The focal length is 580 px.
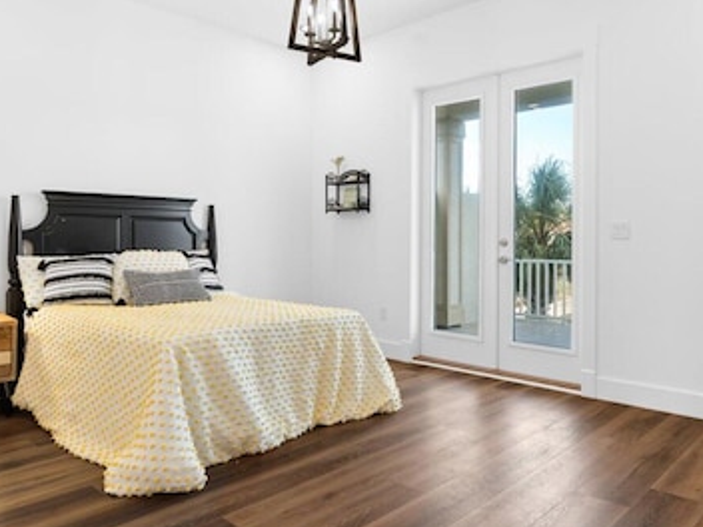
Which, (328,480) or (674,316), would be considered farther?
(674,316)

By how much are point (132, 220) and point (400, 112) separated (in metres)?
2.39

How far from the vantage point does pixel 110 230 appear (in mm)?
4156

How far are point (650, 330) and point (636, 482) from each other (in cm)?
138

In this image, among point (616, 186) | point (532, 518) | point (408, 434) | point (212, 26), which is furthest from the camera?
point (212, 26)

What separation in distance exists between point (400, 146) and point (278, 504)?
338 cm

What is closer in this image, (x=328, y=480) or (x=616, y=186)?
(x=328, y=480)

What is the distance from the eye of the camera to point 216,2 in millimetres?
4418

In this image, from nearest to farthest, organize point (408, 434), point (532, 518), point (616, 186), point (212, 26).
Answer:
point (532, 518), point (408, 434), point (616, 186), point (212, 26)

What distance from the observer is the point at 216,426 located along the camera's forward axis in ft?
8.93

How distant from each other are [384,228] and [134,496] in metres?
3.25

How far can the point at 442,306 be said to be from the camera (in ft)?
16.3

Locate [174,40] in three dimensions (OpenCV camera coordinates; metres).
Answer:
(-1.43, -1.80, 4.58)

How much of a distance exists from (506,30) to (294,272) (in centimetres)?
280

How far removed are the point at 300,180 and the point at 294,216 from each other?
357 mm

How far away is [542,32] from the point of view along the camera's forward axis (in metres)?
4.09

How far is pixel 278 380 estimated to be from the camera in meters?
3.06

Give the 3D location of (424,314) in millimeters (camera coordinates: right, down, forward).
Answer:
(627, 434, 5012)

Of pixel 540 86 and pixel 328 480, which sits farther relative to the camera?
pixel 540 86

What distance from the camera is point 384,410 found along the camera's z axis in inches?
138

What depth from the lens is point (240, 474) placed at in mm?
2629

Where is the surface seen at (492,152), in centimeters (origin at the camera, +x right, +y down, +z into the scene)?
(109, -86, 447)

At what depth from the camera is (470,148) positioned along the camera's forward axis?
4683 millimetres
